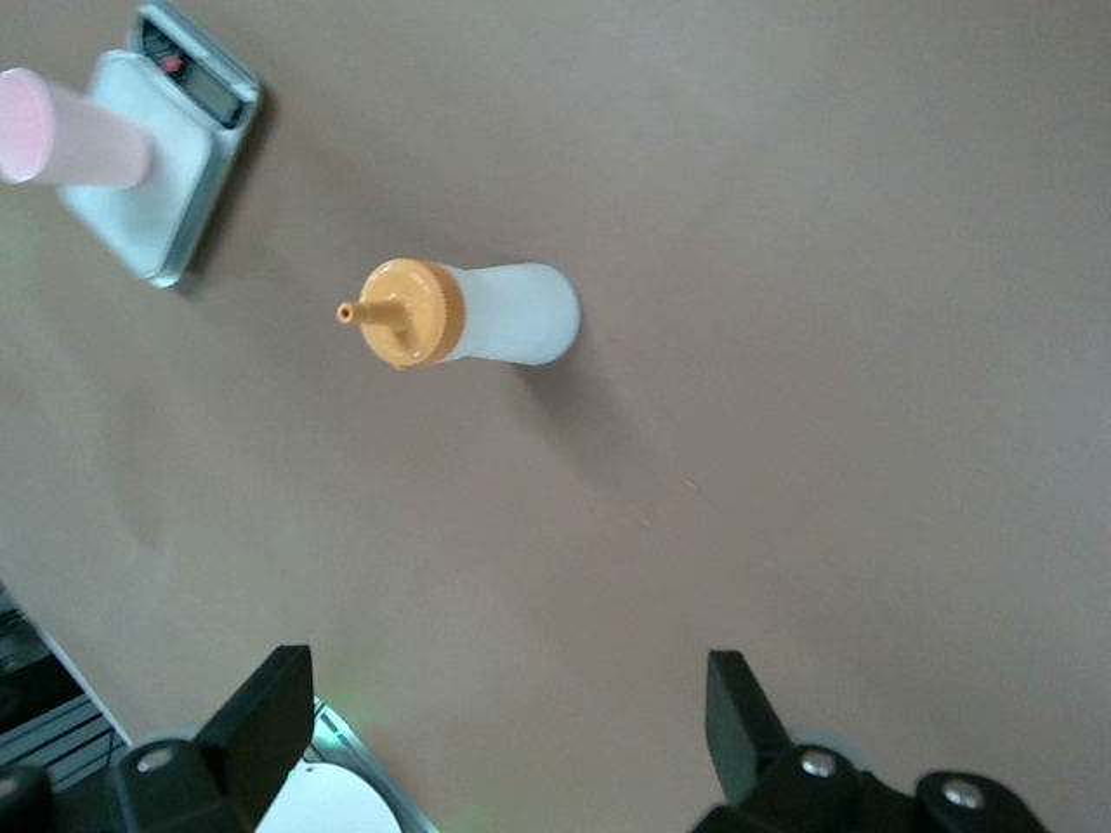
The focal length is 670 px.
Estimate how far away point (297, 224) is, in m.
0.551
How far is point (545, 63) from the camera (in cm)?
45.1
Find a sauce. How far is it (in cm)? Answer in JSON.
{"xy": [464, 314], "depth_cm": 34.2}
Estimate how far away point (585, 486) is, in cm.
48.1
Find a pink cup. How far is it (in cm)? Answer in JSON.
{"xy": [70, 132], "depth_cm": 48.5}
